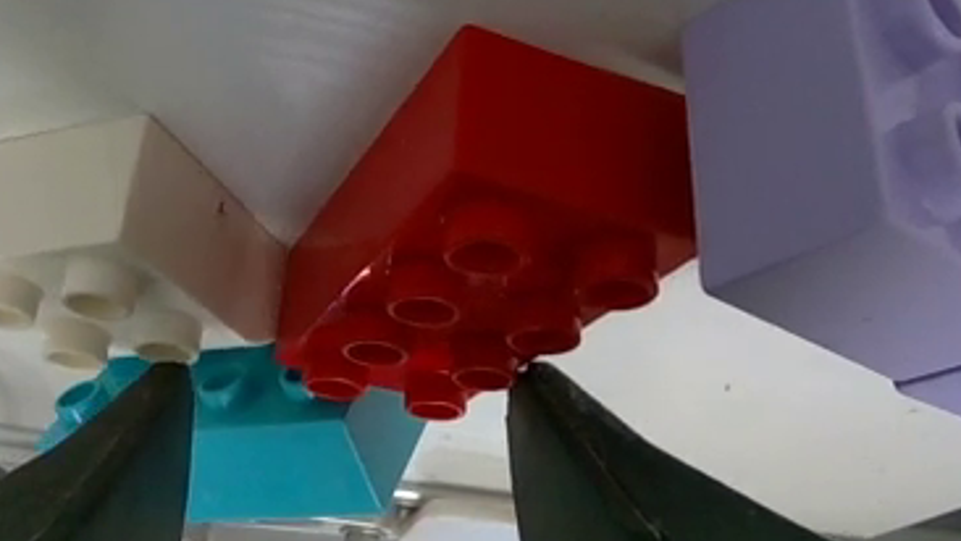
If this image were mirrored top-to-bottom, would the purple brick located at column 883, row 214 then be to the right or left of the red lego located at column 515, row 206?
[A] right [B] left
A
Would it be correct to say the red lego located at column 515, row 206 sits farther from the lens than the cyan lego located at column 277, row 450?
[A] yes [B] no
B
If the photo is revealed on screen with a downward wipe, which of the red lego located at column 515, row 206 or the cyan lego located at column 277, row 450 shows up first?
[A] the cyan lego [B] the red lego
B
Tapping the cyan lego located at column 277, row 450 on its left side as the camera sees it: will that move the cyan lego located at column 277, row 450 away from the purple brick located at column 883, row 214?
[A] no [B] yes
A
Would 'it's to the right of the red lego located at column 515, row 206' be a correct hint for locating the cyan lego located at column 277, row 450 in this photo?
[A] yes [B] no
B
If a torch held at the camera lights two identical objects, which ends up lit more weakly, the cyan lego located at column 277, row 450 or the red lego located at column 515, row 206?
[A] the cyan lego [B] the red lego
A
